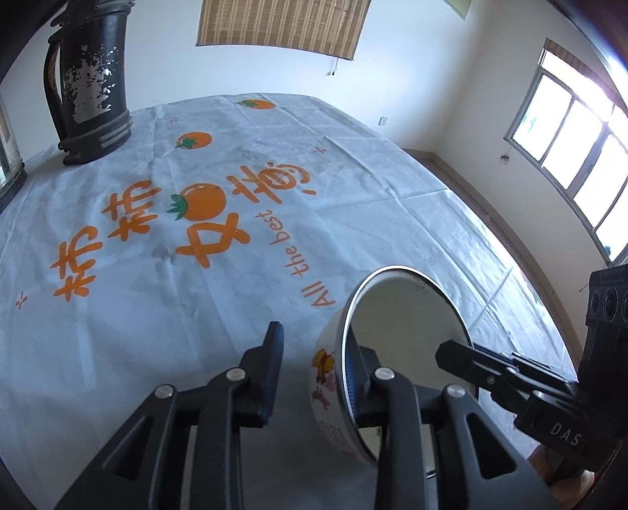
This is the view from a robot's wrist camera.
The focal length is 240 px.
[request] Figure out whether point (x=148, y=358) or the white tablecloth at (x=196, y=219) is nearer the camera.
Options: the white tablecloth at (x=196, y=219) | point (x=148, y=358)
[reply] point (x=148, y=358)
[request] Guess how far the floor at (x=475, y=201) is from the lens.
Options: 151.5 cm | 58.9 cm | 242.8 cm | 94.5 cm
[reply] 242.8 cm
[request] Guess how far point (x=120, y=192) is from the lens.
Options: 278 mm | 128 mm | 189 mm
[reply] 189 mm
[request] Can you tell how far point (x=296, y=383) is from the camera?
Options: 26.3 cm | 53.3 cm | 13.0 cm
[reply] 13.0 cm
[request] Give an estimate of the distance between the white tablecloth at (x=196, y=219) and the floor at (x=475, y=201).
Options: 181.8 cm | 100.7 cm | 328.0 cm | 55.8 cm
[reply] 328.0 cm
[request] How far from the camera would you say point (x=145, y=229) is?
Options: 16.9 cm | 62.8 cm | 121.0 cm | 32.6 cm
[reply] 16.9 cm
